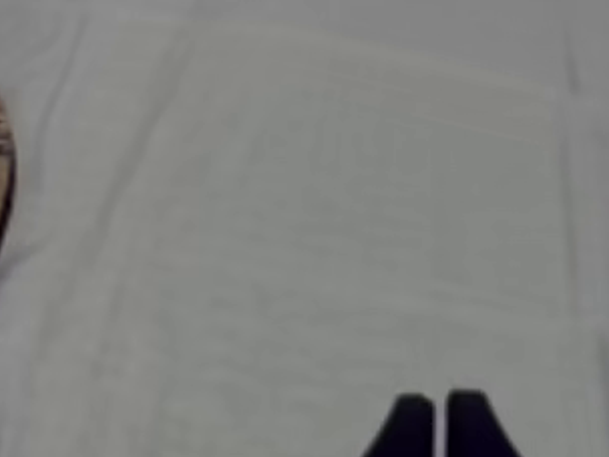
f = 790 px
distance camera to the spot at (240,162): 0.396 meters
distance camera to the spot at (81,77): 0.436 meters
distance camera to the spot at (445,435): 0.099 meters
distance camera to the spot at (519,214): 0.382 meters
distance camera to the spot at (13,258): 0.343 meters
distance camera to the spot at (73,41): 0.460 meters
camera range to the spot at (509,151): 0.416 meters
